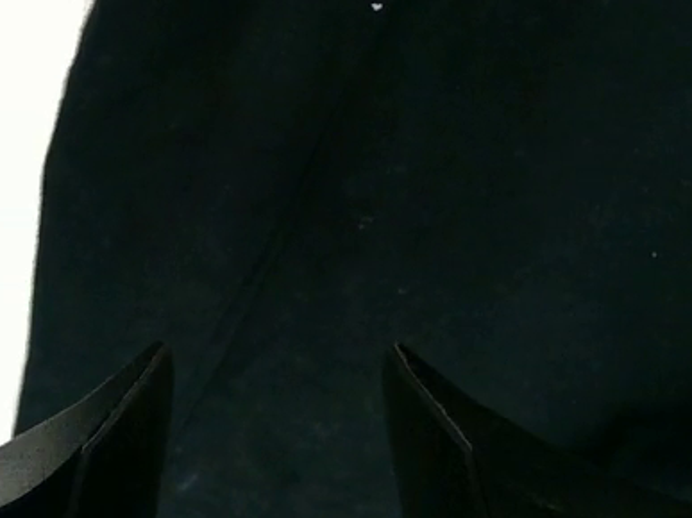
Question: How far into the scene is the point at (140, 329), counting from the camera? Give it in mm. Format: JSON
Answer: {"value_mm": 182}

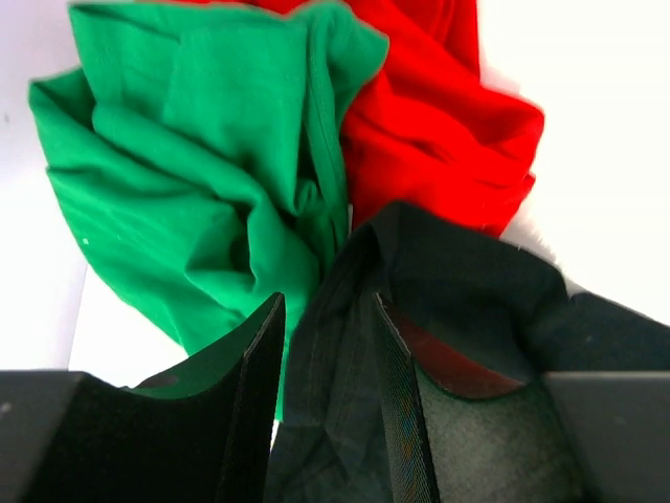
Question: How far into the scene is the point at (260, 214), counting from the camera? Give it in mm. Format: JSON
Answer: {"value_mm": 163}

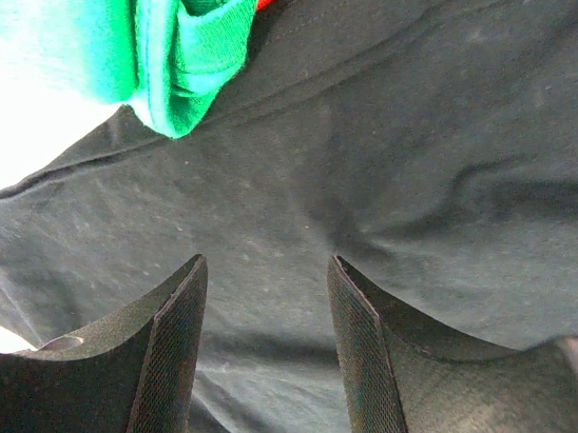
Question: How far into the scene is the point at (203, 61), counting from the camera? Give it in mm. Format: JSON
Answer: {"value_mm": 113}

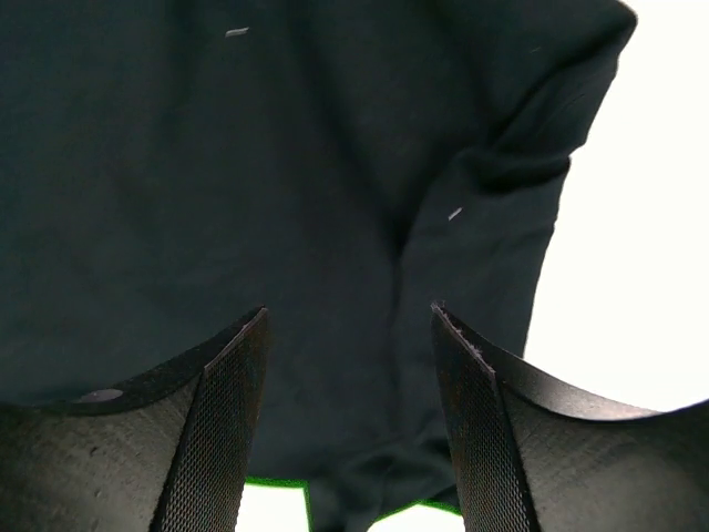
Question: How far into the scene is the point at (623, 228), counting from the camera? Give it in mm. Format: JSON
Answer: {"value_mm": 260}

